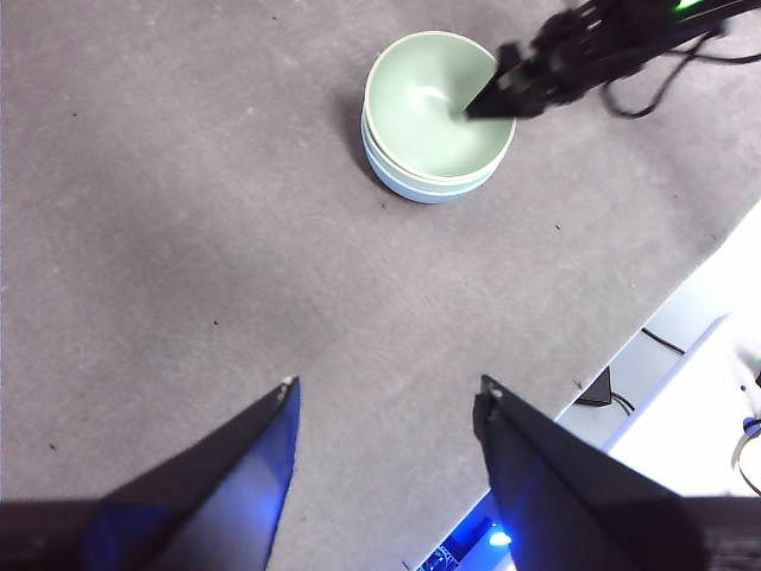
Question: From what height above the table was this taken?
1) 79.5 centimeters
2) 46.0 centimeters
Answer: 2

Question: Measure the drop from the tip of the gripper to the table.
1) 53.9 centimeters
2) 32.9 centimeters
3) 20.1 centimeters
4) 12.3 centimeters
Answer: 2

